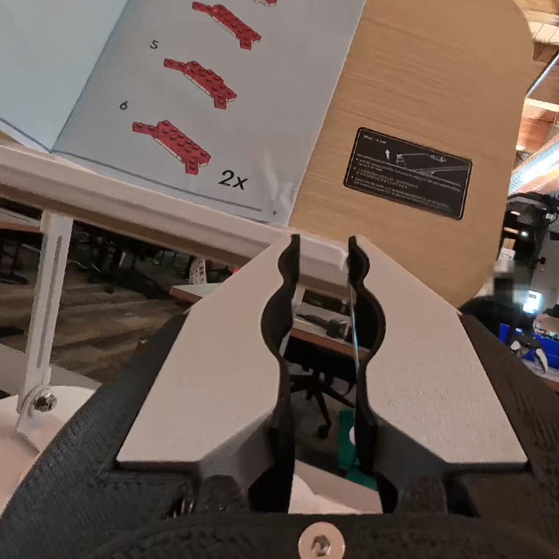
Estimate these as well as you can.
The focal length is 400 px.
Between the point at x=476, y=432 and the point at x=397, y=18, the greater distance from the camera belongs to the point at x=397, y=18.
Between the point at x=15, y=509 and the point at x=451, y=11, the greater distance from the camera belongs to the point at x=451, y=11.
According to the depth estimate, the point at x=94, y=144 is 212mm from the camera.
